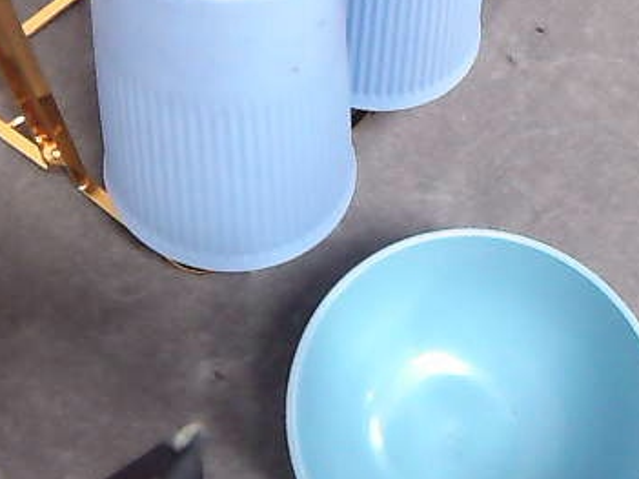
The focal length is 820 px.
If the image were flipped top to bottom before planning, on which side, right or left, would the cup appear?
Left.
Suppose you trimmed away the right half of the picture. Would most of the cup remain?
Yes.
